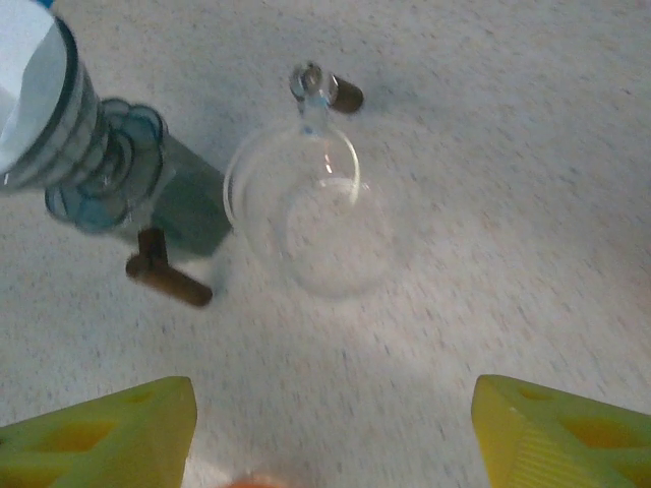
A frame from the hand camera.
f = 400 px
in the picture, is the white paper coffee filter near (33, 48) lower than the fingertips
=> no
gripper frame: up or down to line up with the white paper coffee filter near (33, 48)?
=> up
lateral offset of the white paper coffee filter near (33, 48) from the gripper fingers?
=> 13.5cm to the left
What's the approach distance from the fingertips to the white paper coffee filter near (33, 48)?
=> 13.2cm
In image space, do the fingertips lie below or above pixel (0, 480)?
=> above
